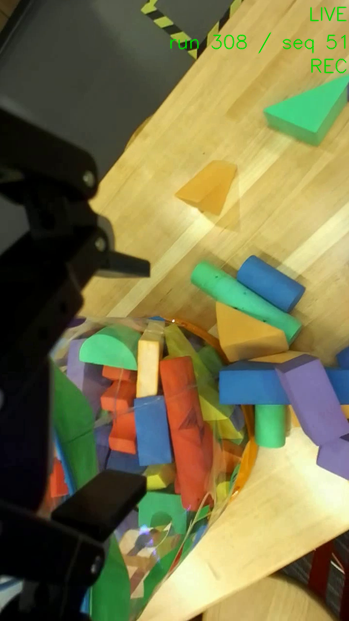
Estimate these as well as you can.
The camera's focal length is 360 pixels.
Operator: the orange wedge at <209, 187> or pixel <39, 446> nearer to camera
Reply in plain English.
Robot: The nearer to the camera, of the orange wedge at <209, 187> and pixel <39, 446>, is pixel <39, 446>.
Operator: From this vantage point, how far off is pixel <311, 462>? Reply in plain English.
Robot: From the look of it, pixel <311, 462> is 43.6 centimetres from the camera.
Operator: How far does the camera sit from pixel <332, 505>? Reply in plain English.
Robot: The depth of pixel <332, 505> is 42.5 centimetres.
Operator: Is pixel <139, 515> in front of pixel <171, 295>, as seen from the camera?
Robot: yes
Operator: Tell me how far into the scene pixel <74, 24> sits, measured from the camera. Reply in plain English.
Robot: From the lens, pixel <74, 24> is about 188.6 centimetres away.
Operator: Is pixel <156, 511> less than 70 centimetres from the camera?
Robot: yes
